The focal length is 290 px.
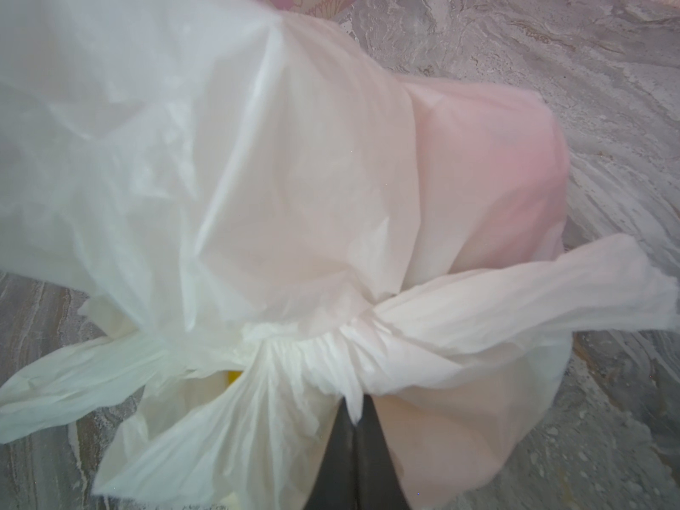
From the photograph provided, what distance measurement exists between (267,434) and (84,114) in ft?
0.295

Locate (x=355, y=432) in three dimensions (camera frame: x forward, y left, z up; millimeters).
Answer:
(80, -5, -46)

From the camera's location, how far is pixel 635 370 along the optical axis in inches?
6.08

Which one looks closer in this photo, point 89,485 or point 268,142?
point 268,142

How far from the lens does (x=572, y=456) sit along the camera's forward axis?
0.479ft

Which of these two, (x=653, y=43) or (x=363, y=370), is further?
(x=653, y=43)

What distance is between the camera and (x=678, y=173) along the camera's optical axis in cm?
19.6

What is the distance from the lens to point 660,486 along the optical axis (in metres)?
0.134

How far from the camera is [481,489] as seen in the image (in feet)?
0.489

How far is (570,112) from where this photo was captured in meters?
0.237

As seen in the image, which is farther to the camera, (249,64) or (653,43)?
(653,43)

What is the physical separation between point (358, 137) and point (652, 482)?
0.211 meters

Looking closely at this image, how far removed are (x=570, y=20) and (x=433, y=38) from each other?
0.141m

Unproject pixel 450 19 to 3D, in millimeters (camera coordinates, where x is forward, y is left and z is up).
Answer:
(327, -131, 258)

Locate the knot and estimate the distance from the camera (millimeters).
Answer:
[342,344], 88 millimeters

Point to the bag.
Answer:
(254, 177)

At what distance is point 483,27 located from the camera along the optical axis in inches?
12.13

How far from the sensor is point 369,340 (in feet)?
0.290

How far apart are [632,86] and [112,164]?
37.1 cm
